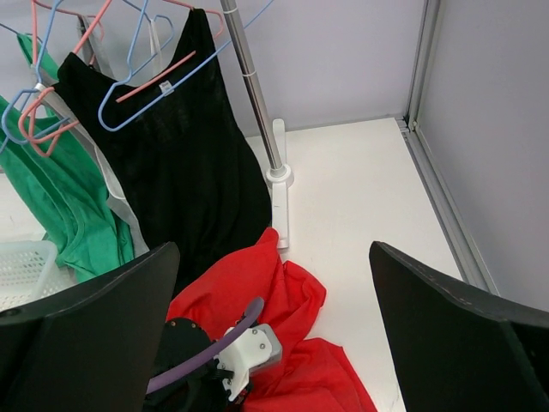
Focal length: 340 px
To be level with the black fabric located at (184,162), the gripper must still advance 32.6 cm.
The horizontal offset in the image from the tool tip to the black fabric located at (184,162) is 14.9 cm to the left.
